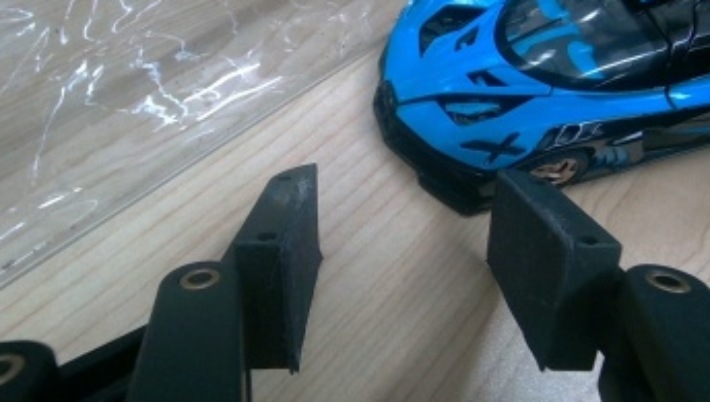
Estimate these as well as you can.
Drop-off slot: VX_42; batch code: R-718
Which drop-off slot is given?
Slot VX_42

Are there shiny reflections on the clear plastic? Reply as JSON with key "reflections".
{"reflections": true}

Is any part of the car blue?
Yes, much of the car's body is bright blue.

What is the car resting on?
The car is on a pale surface with a wood-grain pattern.

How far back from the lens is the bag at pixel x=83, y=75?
about 13.4 cm

